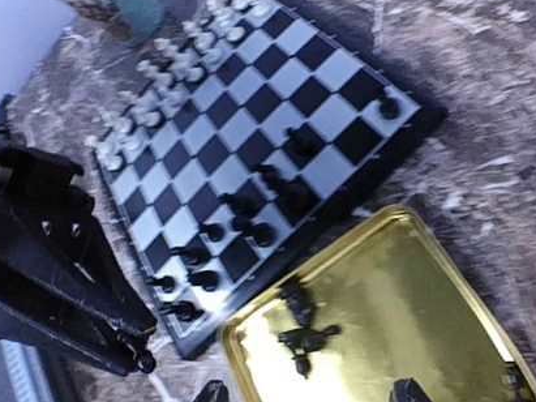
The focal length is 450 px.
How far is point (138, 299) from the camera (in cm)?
18.1
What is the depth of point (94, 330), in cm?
16.0
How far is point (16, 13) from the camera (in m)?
0.658
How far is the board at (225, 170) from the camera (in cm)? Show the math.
Actual span ≈ 27.0 cm
Edges: (138, 259), (352, 41)
Span in pixels = √((352 - 138)² + (259 - 41)²) = 305 px
Distance = focal length × actual span / span in pixels = 450 × 27.0 / 305 = 39.8 cm
